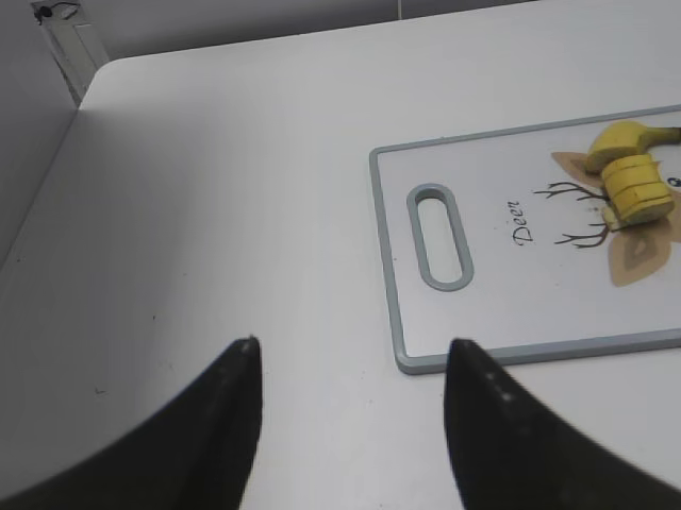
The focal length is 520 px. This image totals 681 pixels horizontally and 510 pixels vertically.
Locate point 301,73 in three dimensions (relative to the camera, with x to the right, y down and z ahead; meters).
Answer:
(-0.045, -0.187, 0.599)

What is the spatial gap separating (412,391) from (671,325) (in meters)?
0.176

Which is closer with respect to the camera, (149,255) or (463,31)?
(149,255)

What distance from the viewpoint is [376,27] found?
0.647m

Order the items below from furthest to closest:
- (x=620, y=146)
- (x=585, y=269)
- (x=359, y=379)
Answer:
1. (x=620, y=146)
2. (x=585, y=269)
3. (x=359, y=379)

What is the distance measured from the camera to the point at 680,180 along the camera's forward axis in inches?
16.70

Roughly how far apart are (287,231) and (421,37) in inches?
12.58

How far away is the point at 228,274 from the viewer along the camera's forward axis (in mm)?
422

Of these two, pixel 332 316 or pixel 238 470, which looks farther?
pixel 332 316

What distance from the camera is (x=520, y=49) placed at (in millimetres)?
576

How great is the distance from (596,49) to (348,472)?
494mm

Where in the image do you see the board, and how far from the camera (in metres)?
(426, 352), 0.354 metres

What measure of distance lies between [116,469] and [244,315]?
33.1cm

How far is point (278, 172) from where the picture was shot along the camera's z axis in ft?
1.623

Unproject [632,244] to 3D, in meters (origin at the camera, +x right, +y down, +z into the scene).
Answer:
(0.215, 0.006, 0.388)

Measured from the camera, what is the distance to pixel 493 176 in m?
0.451

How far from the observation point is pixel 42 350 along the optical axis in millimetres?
397

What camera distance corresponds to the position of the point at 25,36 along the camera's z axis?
1.687ft
